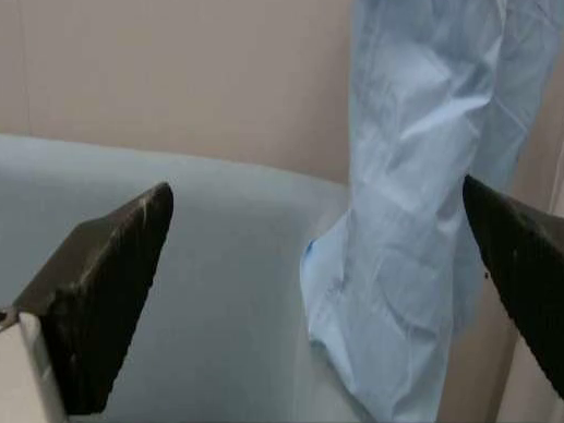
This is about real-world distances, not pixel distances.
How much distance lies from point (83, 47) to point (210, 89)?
25.0 centimetres

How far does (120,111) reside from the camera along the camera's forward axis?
700mm

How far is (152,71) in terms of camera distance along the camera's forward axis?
68.0cm

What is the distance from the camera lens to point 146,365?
66.3 centimetres

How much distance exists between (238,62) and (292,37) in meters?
0.109

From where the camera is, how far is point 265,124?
696 mm

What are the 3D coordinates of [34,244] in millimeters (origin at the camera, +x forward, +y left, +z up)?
(629, 437, -44)

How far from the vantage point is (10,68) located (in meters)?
0.687

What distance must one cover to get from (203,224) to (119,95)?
278mm

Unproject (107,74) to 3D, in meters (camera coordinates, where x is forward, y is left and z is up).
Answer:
(0.685, 0.339, 0.200)

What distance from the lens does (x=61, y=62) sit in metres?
0.683

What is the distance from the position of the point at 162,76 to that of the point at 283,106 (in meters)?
0.238

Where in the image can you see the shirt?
(433, 205)

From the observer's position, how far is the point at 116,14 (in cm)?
65.9

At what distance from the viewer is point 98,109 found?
702 mm
